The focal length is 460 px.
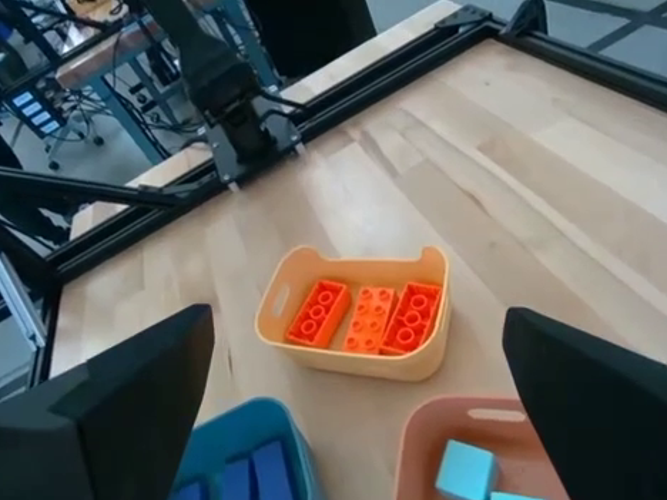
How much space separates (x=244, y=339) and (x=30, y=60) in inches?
71.34

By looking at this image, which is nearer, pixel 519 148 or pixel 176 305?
pixel 519 148

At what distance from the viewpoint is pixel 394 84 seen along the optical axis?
0.646 meters

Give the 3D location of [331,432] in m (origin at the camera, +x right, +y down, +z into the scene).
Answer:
(-0.002, 0.141, 0.356)

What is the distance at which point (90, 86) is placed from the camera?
5.455 ft

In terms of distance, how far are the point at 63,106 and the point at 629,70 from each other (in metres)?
1.911

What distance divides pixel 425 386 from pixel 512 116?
33.4 cm

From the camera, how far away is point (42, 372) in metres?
0.539

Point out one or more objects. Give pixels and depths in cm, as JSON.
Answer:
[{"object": "yellow tray", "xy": [351, 267], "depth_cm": 41.8}]

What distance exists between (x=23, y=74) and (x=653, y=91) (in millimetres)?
1972

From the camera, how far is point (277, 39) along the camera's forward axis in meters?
2.441

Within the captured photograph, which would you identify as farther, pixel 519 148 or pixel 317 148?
pixel 317 148

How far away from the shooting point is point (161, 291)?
0.555 m

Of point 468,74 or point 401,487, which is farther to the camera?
point 468,74

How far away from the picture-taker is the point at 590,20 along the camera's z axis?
2.081m

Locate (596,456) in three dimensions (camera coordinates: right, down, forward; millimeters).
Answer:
(44, 34, 78)

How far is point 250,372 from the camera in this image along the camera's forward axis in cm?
42.4

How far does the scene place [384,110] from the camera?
632mm
